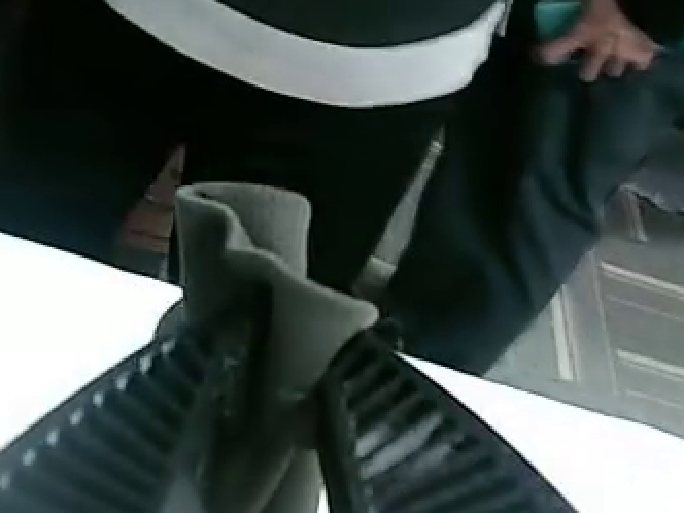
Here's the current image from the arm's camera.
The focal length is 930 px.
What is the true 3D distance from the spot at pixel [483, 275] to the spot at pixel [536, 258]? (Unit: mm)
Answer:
Looks like 66 mm.
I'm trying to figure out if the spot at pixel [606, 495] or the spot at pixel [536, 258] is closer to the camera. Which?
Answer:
The spot at pixel [606, 495], it seems.
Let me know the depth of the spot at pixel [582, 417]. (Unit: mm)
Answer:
582 mm, roughly.
